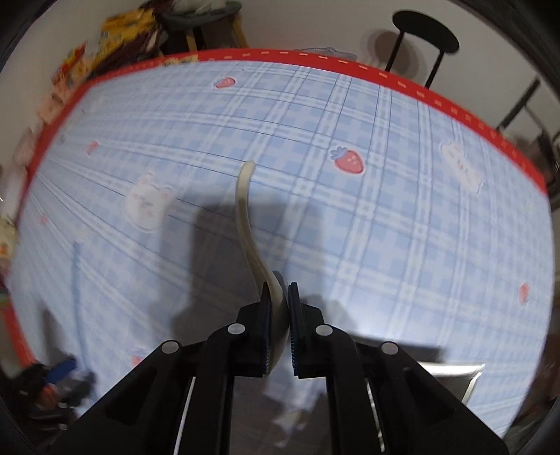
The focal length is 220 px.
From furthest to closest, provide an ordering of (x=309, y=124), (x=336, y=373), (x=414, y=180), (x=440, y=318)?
1. (x=309, y=124)
2. (x=414, y=180)
3. (x=440, y=318)
4. (x=336, y=373)

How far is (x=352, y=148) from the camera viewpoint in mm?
171

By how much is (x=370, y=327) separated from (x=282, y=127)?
182mm

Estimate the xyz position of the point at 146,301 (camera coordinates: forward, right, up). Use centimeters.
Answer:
(15.0, -11.2, -5.8)

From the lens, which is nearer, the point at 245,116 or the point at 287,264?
the point at 287,264

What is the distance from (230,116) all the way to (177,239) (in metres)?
0.132

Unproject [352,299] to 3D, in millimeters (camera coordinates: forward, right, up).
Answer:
(139, 52, -46)

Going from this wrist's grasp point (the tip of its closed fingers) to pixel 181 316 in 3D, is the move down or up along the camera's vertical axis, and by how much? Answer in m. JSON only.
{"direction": "down", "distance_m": 0.028}

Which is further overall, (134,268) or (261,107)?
(261,107)

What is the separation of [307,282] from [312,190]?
0.230ft

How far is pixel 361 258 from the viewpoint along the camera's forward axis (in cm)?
14.6

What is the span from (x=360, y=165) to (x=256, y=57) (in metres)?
0.222

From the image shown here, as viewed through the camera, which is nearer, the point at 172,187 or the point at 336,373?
the point at 336,373

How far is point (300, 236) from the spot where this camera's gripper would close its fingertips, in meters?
0.044

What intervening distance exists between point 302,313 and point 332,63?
290 mm

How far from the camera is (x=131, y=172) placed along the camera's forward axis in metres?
0.189

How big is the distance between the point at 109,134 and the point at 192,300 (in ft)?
0.901

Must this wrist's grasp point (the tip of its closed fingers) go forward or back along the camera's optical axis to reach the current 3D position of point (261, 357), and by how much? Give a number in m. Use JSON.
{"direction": "back", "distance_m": 0.060}

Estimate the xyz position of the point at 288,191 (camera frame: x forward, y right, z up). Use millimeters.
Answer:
(164, 8, 32)

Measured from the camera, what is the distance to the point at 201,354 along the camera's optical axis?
0.219 ft

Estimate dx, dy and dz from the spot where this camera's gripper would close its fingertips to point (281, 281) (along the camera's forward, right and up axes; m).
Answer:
(0.018, 0.001, 0.002)

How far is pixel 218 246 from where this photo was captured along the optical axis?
158 mm

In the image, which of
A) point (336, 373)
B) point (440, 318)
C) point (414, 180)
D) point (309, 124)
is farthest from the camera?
point (309, 124)

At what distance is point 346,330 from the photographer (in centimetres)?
13.3

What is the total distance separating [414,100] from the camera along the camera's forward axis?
18.6 cm

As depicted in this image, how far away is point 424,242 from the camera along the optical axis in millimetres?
144

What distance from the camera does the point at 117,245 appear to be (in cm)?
16.7
